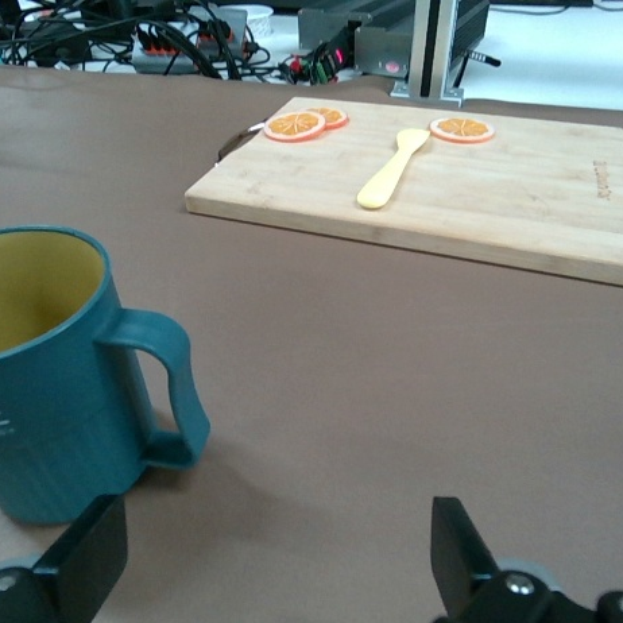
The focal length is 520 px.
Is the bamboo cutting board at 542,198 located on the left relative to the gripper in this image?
no

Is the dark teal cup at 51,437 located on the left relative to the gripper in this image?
yes

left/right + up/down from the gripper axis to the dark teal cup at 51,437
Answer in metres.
0.082 metres to the left, 0.022 metres up.

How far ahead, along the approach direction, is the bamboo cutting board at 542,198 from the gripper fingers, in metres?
Approx. 0.231 metres.

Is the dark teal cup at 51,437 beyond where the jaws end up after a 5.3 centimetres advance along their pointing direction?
no

